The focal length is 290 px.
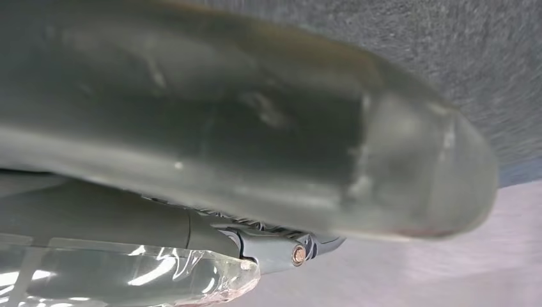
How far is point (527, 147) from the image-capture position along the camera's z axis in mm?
888

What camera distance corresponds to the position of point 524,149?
0.892 m

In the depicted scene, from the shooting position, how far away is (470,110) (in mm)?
827

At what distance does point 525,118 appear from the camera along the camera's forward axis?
0.833 metres
